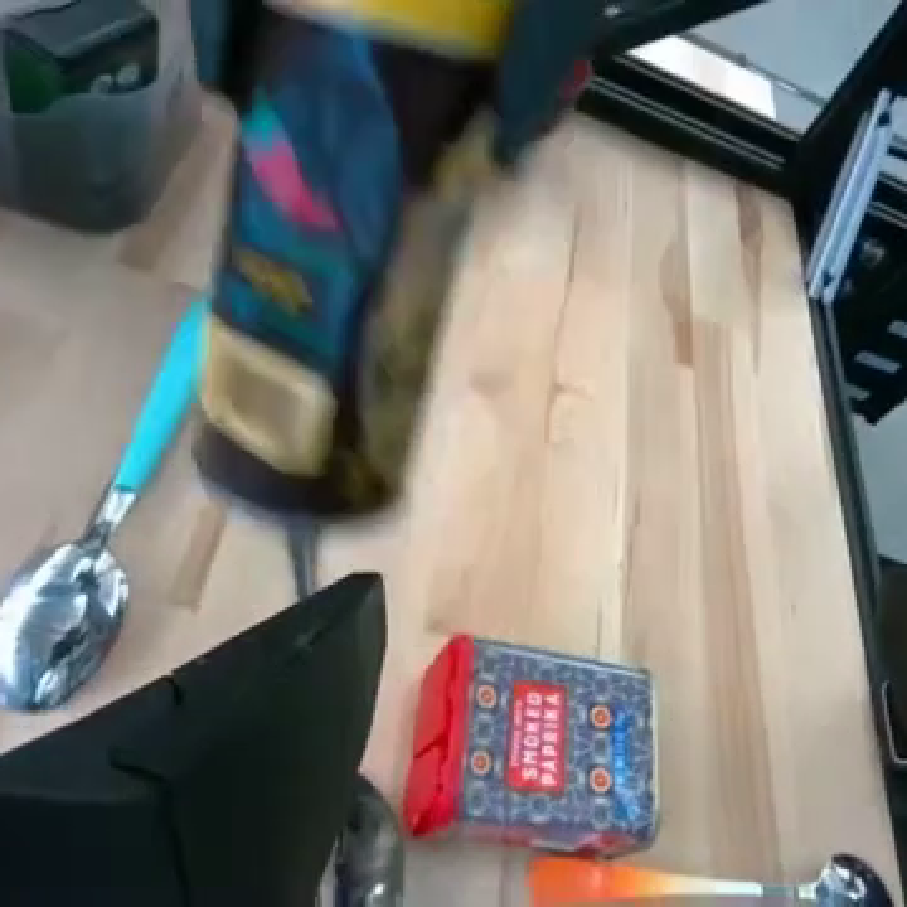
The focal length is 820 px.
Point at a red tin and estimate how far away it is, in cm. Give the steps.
Pixel: (535, 741)
Opposite edges: (526, 845), (549, 652)
Span in the image = √((549 - 526)² + (845 - 652)²) = 194 px
True span ≈ 6.6 cm
Distance = focal length · true span / span in the image = 820 · 6.6 / 194 = 27.9 cm
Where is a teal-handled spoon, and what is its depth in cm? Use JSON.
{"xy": [102, 545], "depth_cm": 30.3}
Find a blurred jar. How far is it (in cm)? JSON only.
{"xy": [328, 278], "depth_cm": 14.6}
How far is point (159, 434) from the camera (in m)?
0.329
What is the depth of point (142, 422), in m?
0.328
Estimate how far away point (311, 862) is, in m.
0.084
